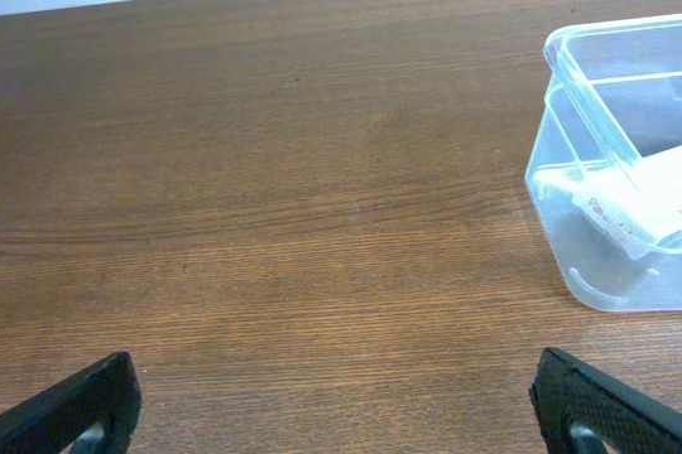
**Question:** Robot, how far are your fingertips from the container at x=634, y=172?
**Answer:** roughly 0.148 meters

